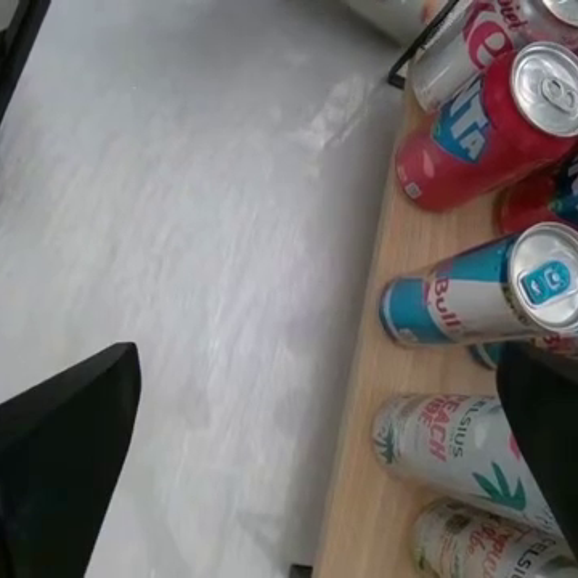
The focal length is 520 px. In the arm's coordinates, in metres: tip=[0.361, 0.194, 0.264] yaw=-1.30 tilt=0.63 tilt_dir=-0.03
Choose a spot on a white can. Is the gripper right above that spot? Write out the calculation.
White can: at (445, 447)
Going straight down, the gripper lands at: (204, 403)
Offset right in the image ≈ 0.110 m
Offset up in the image ≈ -0.023 m
Image right, in the arm's axes = (cos(yaw), sin(yaw)) = (cos(-1.30), sin(-1.30)) = (0.267, -0.964)
Image up, in the arm's axes = (-sin(yaw), cos(yaw)) = (0.964, 0.267)
Move = offset right × image right + offset up × image up = 0.110 × (0.267, -0.964) + (-0.023) × (0.964, 0.267) = (0.007, -0.112) m
Target = tip + move = (0.361, 0.194) + (0.007, -0.112) = (0.368, 0.082) m
Distance to move = √(0.007² + (-0.112)²) = 0.112 m
Lined up (within 0.02 m)? 0.112 ≥ 0.02, so no
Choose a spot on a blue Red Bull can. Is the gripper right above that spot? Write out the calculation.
Blue Red Bull can: at (514, 289)
Going straight down, the gripper lands at: (204, 403)
Offset right in the image ≈ 0.120 m
Offset up in the image ≈ 0.048 m
Image right, in the arm's axes = (cos(yaw), sin(yaw)) = (cos(-1.30), sin(-1.30)) = (0.267, -0.964)
Image up, in the arm's axes = (-sin(yaw), cos(yaw)) = (0.964, 0.267)
Move = offset right × image right + offset up × image up = 0.120 × (0.267, -0.964) + 0.048 × (0.964, 0.267) = (0.078, -0.103) m
Target = tip + move = (0.361, 0.194) + (0.078, -0.103) = (0.439, 0.091) m
Distance to move = √(0.078² + (-0.103)²) = 0.129 m
Lined up (within 0.02 m)? 0.129 ≥ 0.02, so no
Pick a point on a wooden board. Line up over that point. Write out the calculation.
Wooden board: at (374, 503)
Going straight down, the gripper lands at: (204, 403)
Offset right in the image ≈ 0.106 m
Offset up in the image ≈ -0.062 m
Image right, in the arm's axes = (cos(yaw), sin(yaw)) = (cos(-1.30), sin(-1.30)) = (0.267, -0.964)
Image up, in the arm's axes = (-sin(yaw), cos(yaw)) = (0.964, 0.267)
Move = offset right × image right + offset up × image up = 0.106 × (0.267, -0.964) + (-0.062) × (0.964, 0.267) = (-0.031, -0.119) m
Target = tip + move = (0.361, 0.194) + (-0.031, -0.119) = (0.330, 0.075) m
Distance to move = √((-0.031)² + (-0.119)²) = 0.123 m
Lined up before the move (within 0.02 m)? 0.123 ≥ 0.02, so no
